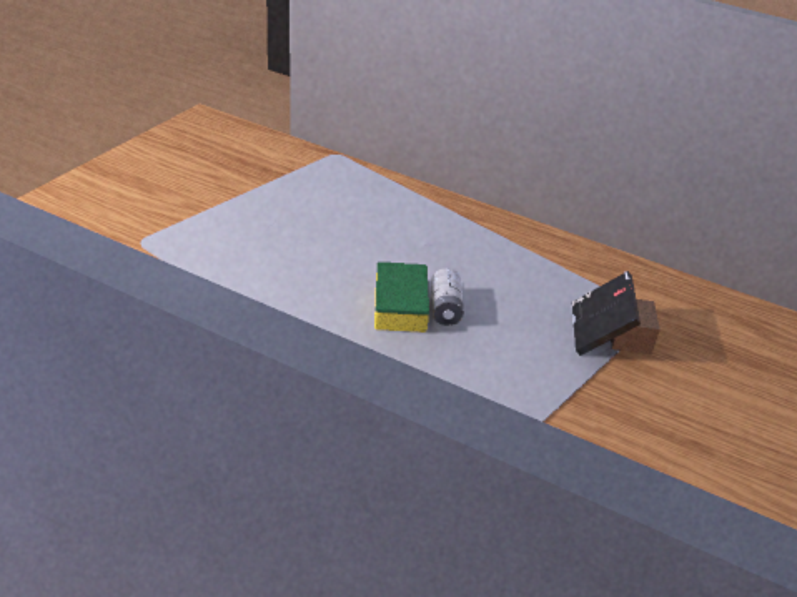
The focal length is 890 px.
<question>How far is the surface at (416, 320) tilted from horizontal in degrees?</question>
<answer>88</answer>
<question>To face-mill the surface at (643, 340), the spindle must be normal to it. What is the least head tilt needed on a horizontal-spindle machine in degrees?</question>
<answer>0</answer>
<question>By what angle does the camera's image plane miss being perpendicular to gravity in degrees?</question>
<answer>53</answer>
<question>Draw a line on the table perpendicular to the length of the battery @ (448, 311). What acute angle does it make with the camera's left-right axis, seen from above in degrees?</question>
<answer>3</answer>
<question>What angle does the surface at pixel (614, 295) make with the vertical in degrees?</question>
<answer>46</answer>
